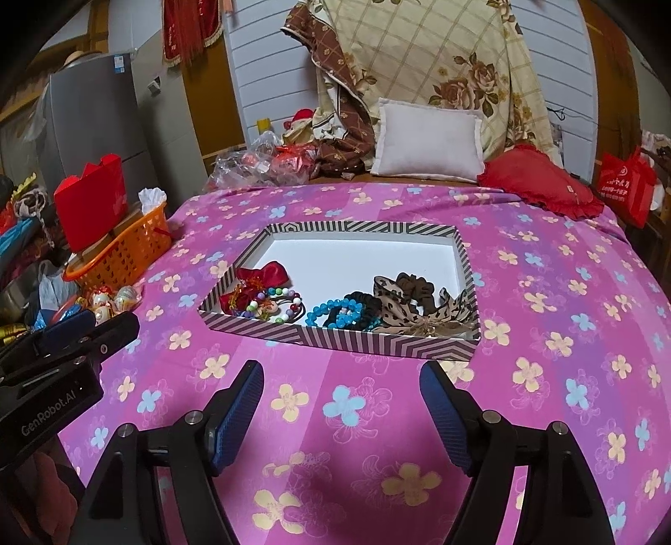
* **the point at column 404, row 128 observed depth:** 31.1 in.
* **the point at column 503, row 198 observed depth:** 20.2 in.
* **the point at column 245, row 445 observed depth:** 7.9 in.
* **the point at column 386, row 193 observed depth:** 22.9 in.
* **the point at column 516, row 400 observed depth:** 7.5 in.
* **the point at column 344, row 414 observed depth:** 8.6 in.
